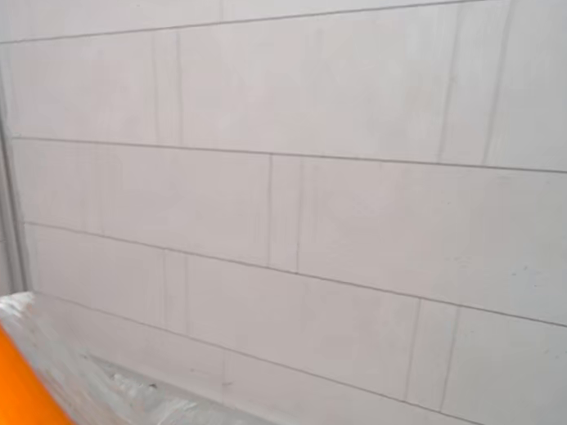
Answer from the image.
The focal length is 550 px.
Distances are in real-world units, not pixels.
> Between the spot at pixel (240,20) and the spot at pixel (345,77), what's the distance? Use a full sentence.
A straight line from the spot at pixel (240,20) to the spot at pixel (345,77) would be 5.1 in long.
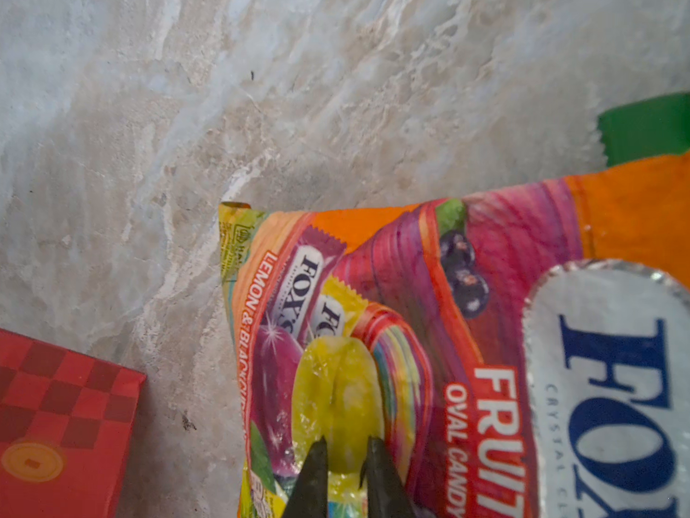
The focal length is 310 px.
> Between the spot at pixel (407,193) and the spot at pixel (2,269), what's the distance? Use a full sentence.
A straight line from the spot at pixel (407,193) to the spot at pixel (2,269) would be 11.1 in long.
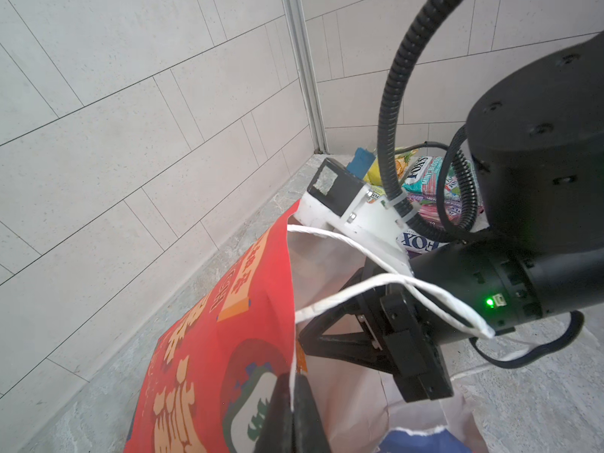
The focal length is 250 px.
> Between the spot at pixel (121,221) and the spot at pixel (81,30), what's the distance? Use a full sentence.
A straight line from the spot at pixel (121,221) to the spot at pixel (81,30) would be 10.5 in long.
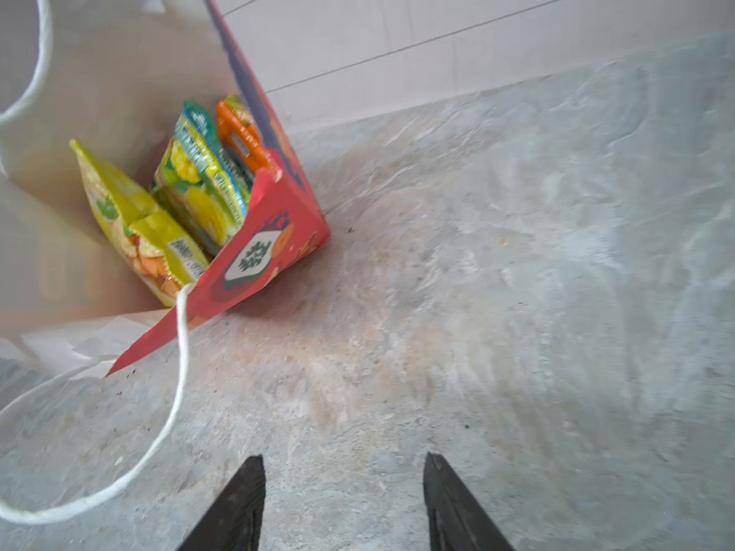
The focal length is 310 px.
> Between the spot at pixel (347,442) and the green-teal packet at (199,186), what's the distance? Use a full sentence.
A straight line from the spot at pixel (347,442) to the green-teal packet at (199,186) would be 9.1 in long.
